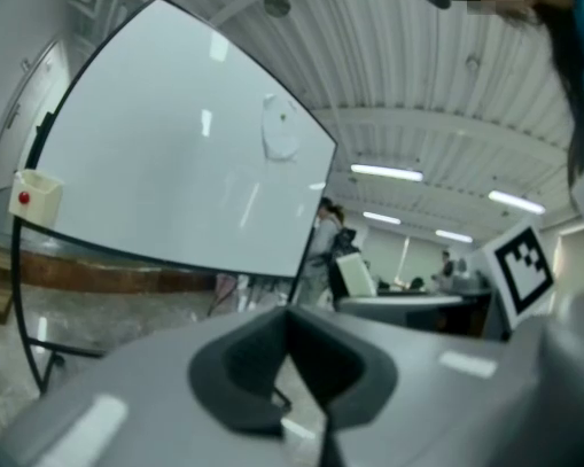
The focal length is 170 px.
> Kindly provide the distance between the whiteboard @ column 169, row 144 and pixel column 446, row 220. A rough figure will do.
roughly 563 cm
> In three-dimensional space, how far apart are pixel column 271, row 228 and pixel column 274, row 72? A rough figure will do.
roughly 214 cm
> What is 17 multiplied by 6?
17 multiplied by 6 is 102.
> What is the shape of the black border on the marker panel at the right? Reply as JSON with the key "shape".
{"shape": "square"}
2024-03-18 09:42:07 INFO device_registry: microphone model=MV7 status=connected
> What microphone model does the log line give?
The log line gives the microphone model as MV7.
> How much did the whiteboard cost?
The photo doesn't show what the whiteboard cost, so I can't tell.
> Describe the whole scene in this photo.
This is a wide, distorted view of a large indoor room with a big whiteboard on a stand at the left. A grey surface and dark gripper jaws fill the bottom, and a black-and-white marker panel stands at the right. People and tables are in the background under a ribbed ceiling with bright lights.
